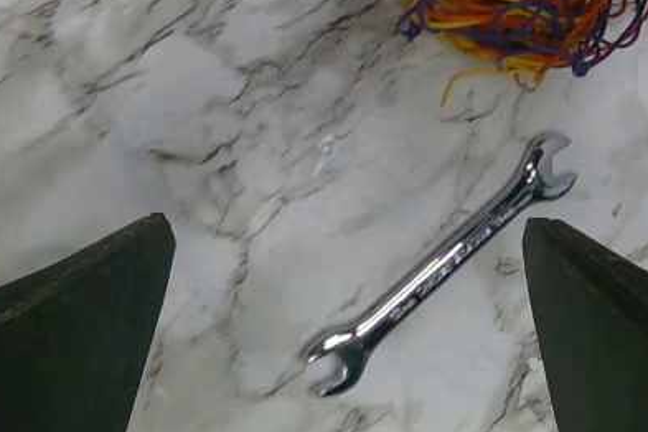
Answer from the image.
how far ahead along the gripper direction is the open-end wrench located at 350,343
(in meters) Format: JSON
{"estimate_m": 0.022}

